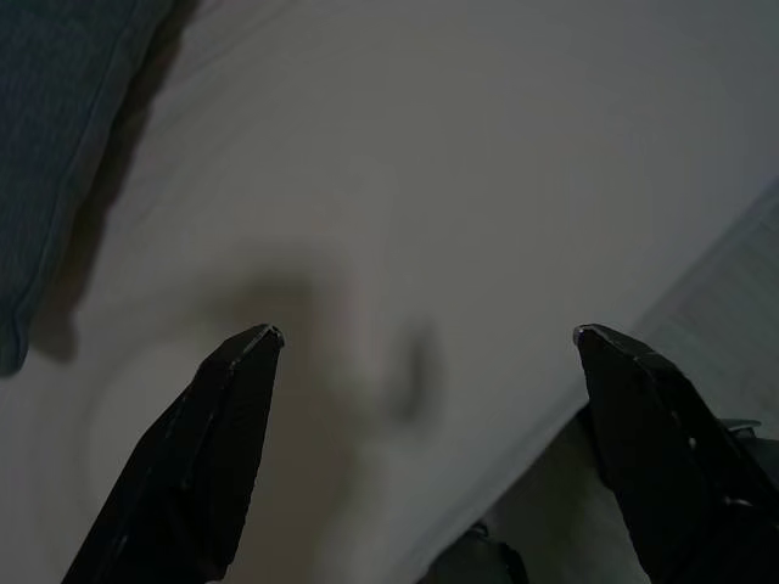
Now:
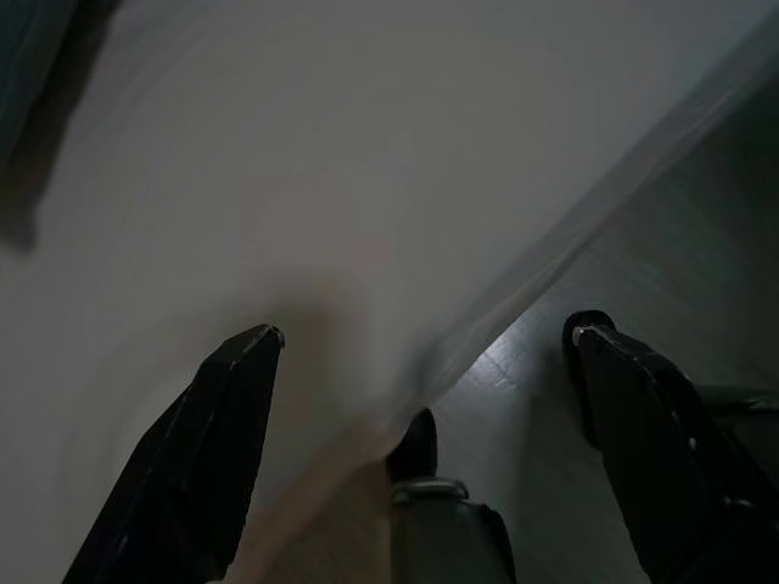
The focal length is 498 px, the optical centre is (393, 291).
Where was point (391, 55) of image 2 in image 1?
[453, 168]
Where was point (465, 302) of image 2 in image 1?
[526, 439]
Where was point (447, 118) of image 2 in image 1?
[510, 240]
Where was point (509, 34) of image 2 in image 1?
[574, 150]
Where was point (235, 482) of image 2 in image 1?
on the gripper
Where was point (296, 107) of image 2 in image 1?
[354, 223]
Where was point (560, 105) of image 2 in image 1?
[625, 229]
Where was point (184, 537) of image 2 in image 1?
on the gripper
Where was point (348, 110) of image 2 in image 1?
[408, 228]
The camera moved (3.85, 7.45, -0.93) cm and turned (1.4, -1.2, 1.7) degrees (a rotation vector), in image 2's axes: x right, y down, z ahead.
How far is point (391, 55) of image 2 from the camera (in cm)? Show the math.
In image 1: (453, 168)
Lens distortion: small
Corrected for the turn = (453, 168) rotated by (-1.4, 1.2, -1.7) degrees = (460, 179)
Disparity in y = 179 - 55 = 124 px
Pixels from centre = 179 - 291 = -112 px
Depth = (focal length · move down - pixels from centre · move ahead) / disparity = (498 · 7.45 - (-112) · (-0.93)) / 124 = (3710.1 - 104.16) / 124 = 3605.94 / 124 = 29.1 cm
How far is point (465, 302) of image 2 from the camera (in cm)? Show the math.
In image 1: (526, 439)
Lens distortion: small
Corrected for the turn = (526, 439) rotated by (-1.4, 1.2, -1.7) degrees = (543, 449)
Disparity in y = 449 - 302 = 147 px
Pixels from centre = 449 - 291 = 158 px
Depth = (focal length · move down - pixels from centre · move ahead) / disparity = (498 · 7.45 - 158 · (-0.93)) / 147 = (3710.1 - (-146.94)) / 147 = 3857.04 / 147 = 26.2 cm
